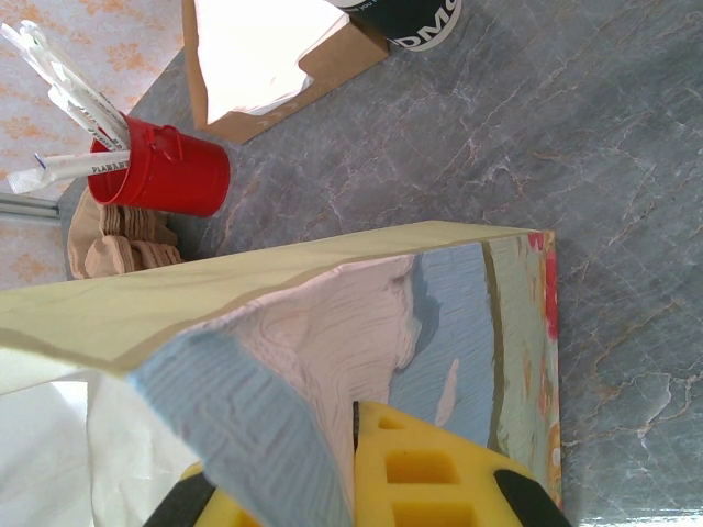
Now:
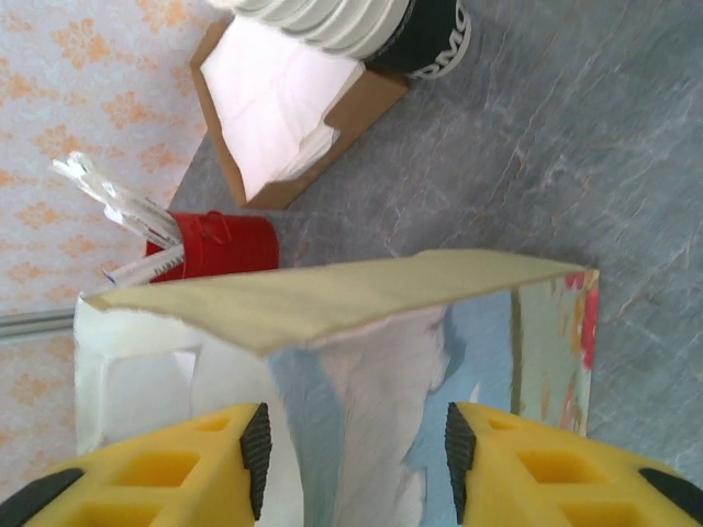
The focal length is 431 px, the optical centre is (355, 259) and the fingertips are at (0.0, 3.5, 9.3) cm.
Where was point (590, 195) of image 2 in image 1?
[521, 199]
